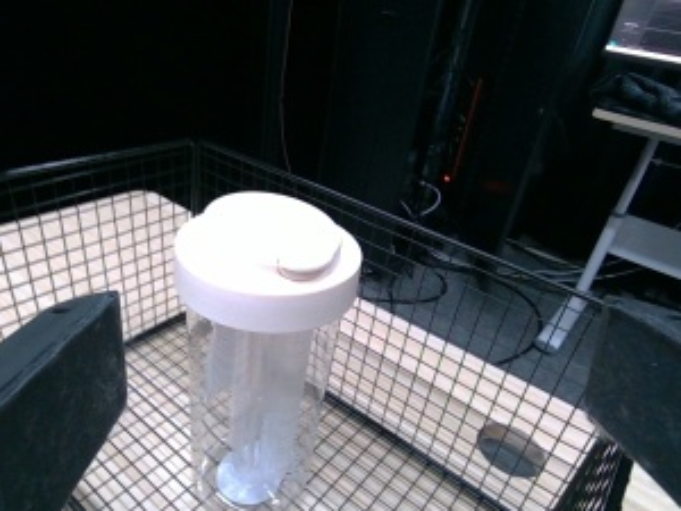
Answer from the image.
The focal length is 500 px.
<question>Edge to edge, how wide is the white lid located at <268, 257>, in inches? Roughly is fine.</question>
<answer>The white lid located at <268, 257>: about 3 inches.</answer>
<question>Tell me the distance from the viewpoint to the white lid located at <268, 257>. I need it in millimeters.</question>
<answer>195 millimeters, roughly.</answer>
